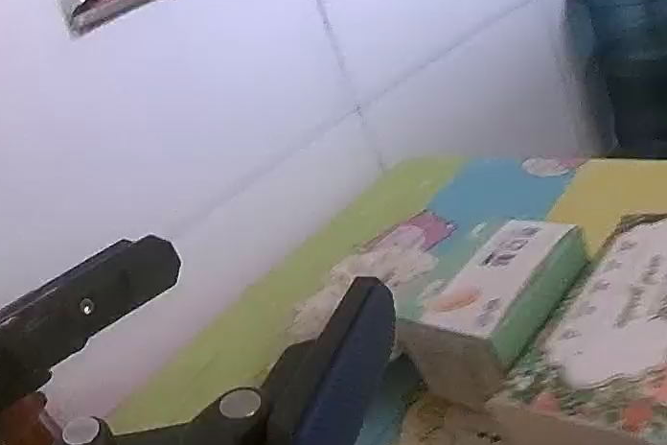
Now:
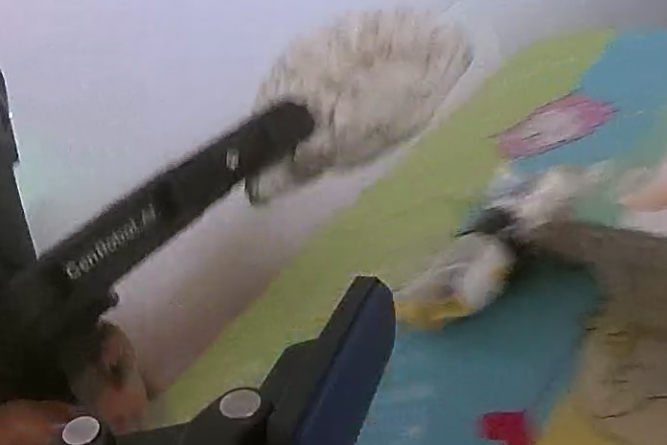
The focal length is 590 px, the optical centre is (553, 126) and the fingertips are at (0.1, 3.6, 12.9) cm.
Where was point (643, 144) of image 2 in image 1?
[446, 262]
